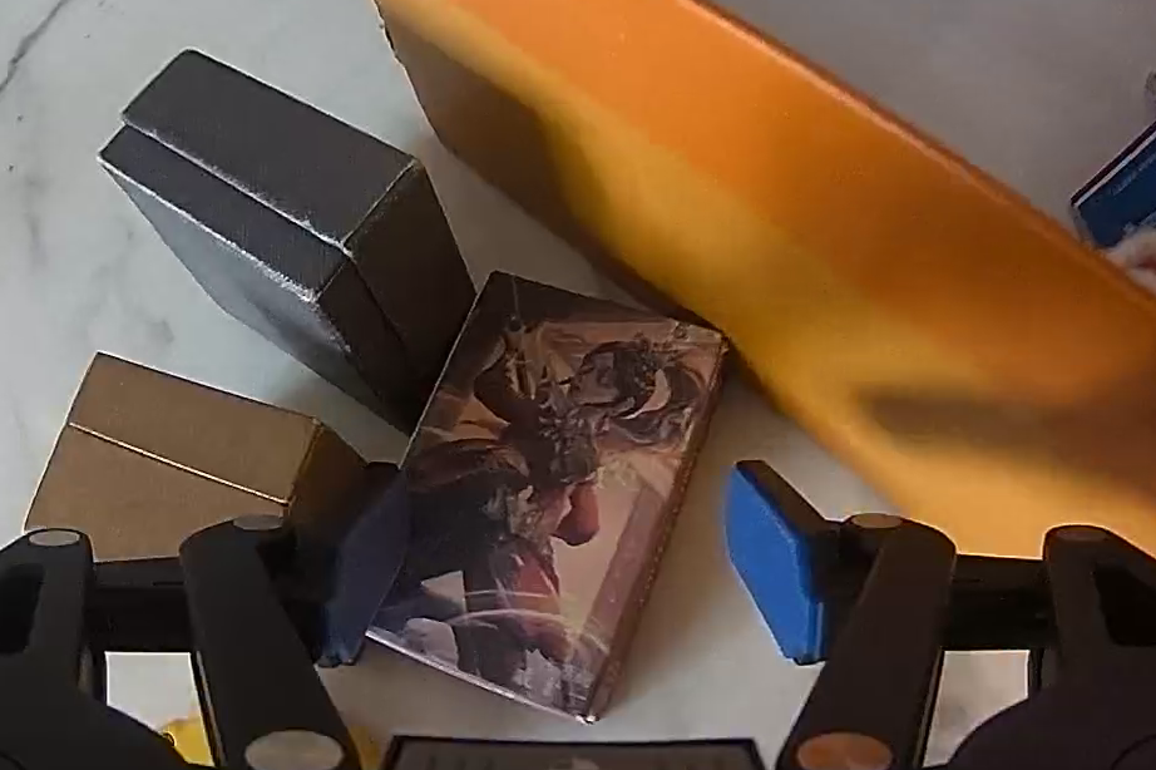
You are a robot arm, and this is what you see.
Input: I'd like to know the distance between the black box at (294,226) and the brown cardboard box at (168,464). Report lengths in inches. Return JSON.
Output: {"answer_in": 2}
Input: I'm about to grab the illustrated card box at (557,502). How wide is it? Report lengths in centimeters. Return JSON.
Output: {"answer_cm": 6}
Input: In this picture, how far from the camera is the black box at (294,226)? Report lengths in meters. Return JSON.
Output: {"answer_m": 0.16}
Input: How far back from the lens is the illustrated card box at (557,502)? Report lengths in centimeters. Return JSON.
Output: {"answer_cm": 18}
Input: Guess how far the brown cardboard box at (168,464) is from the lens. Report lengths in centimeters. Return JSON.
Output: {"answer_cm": 16}
